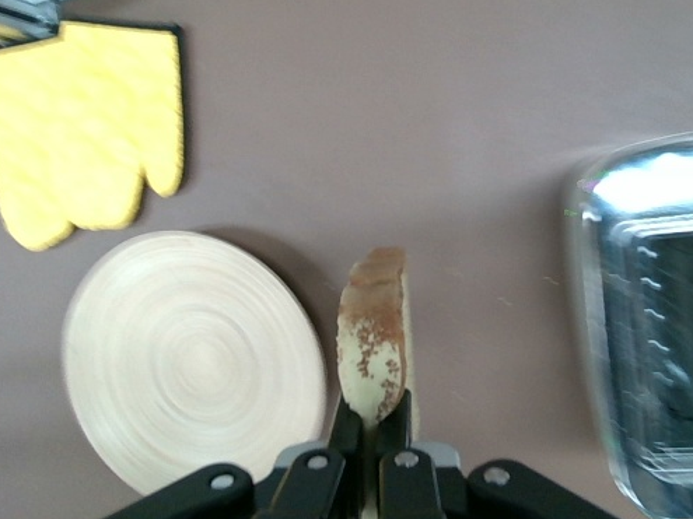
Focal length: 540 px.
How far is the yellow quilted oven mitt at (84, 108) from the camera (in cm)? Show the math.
Physical span ≈ 22.9 cm
Endpoints: (69, 23), (106, 228)
Span in pixels = sqrt((106 - 69)^2 + (228 - 23)^2) = 208 px
Depth = focal length * physical span / span in pixels = 540 * 22.9 / 208 = 59.5 cm
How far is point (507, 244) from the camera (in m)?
0.53
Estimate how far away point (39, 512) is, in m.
0.67
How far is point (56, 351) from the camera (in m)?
0.65
